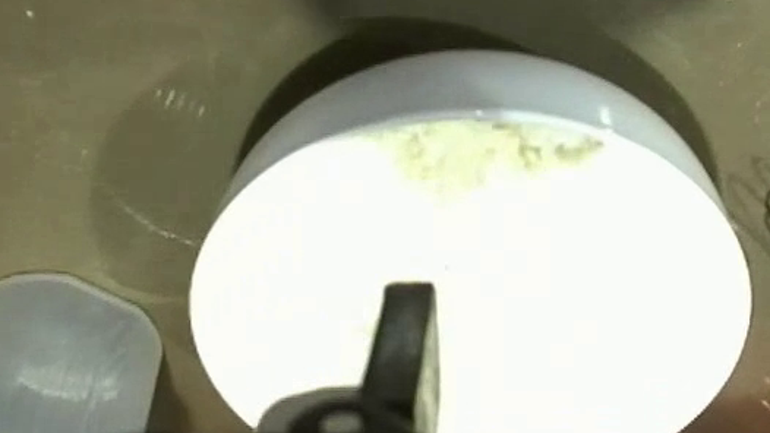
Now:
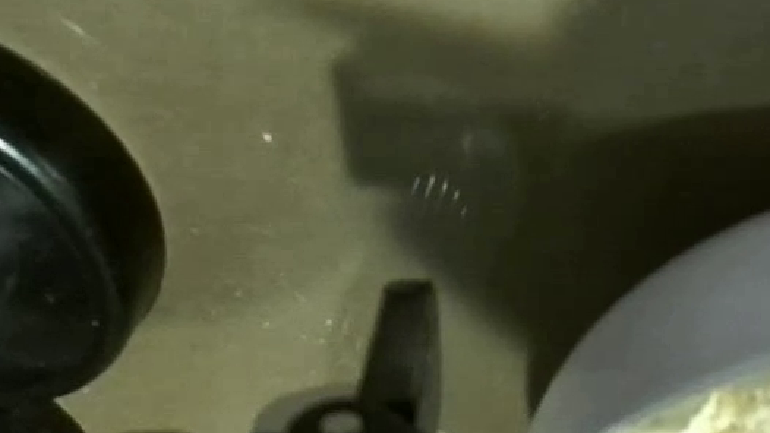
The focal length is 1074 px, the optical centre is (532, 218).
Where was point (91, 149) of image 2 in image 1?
out of view
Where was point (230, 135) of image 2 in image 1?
[3, 13]
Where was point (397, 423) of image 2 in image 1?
on the gripper
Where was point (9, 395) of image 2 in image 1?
out of view
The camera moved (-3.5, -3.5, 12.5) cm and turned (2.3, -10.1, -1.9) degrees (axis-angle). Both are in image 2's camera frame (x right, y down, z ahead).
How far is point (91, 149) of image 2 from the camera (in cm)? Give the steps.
In image 1: out of view, so can't triangulate
Depth ≈ 21.6 cm
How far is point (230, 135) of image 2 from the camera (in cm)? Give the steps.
In image 1: (3, 13)
Lens distortion: small
Without the rotation = (3, 13) rotated by (-2.3, 10.1, 1.9) degrees = (230, 56)
Disparity in y = 56 - 135 = -79 px
Pixels from centre = 56 - 218 = -162 px
Depth = (focal length * move down - pixels from centre * move ahead) / disparity = (1074 * (-3.5) - (-162) * 12.5) / (-79) = (-3759 - (-2025)) / (-79) = -1734 / (-79) = 21.9 cm
